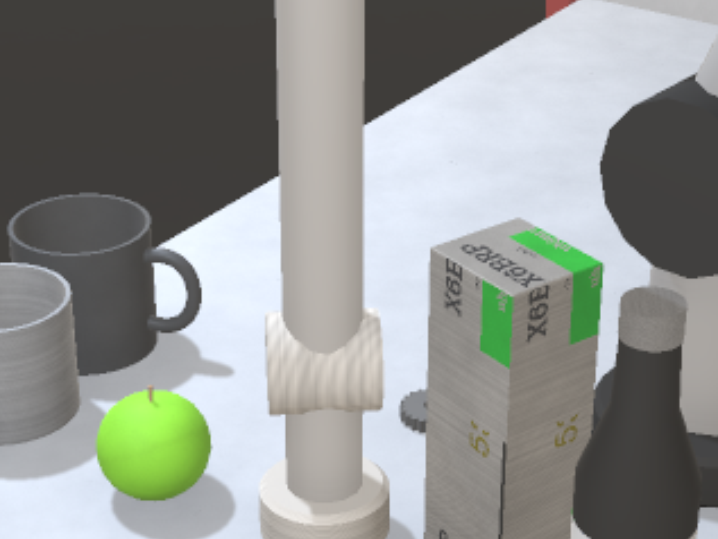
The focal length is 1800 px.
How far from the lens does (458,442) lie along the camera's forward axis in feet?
3.155

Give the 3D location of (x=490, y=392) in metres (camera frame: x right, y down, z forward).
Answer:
(0.067, 0.063, 0.925)

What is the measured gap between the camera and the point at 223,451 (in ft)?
3.651

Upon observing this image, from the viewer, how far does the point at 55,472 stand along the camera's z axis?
109.4 cm

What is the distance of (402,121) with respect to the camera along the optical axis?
157.5 centimetres

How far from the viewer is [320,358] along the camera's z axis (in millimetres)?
958

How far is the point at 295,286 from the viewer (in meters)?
0.944

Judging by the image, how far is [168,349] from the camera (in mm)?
1223

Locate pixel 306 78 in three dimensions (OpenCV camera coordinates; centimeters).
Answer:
(-2.5, -9.3, 88.4)

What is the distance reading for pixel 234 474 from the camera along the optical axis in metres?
1.091
